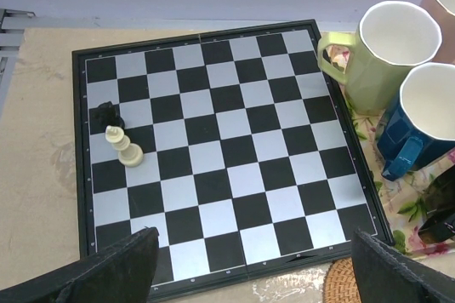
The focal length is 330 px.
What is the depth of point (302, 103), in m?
0.40
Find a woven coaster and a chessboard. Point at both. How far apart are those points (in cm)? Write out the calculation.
Woven coaster: at (341, 297), depth ≈ 34.2 cm
Chessboard: at (253, 185), depth ≈ 36.2 cm
Gap in the image plane ≈ 14.9 cm
Depth gap = 36.2 − 34.2 = 2.0 cm
Total distance = √(gap in the image plane² + depth gap²) = √(14.9² + 2.0²) = 15.0 cm
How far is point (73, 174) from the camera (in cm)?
37.2
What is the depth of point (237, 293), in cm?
34.1
